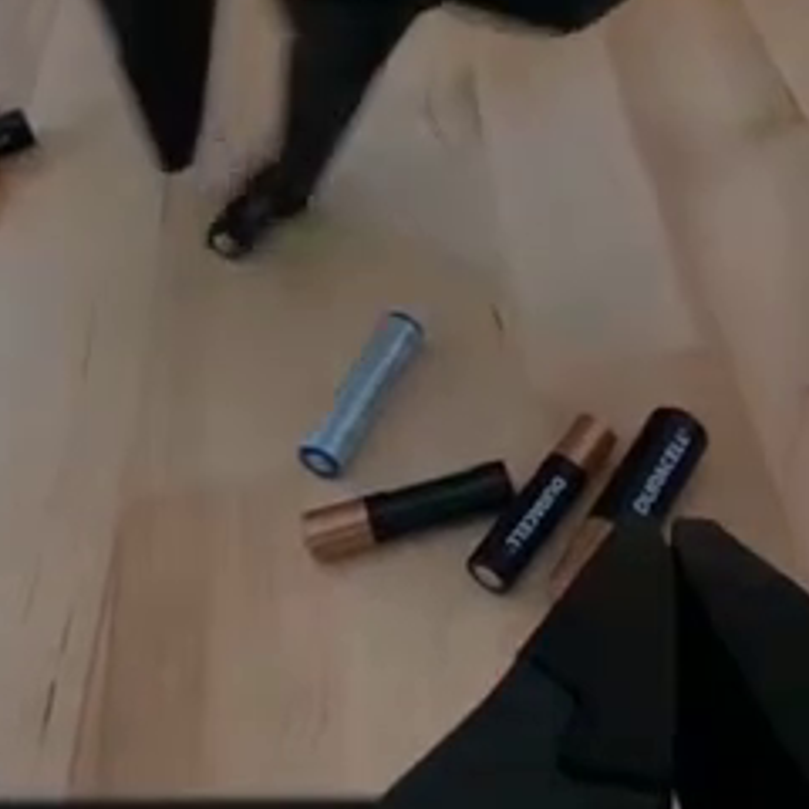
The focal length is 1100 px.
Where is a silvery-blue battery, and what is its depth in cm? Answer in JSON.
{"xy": [328, 450], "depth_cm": 23.5}
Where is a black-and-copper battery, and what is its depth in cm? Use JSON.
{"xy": [544, 503], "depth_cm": 22.0}
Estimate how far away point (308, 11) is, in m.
0.24
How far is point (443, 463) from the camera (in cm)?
24.0
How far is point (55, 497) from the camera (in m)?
0.24
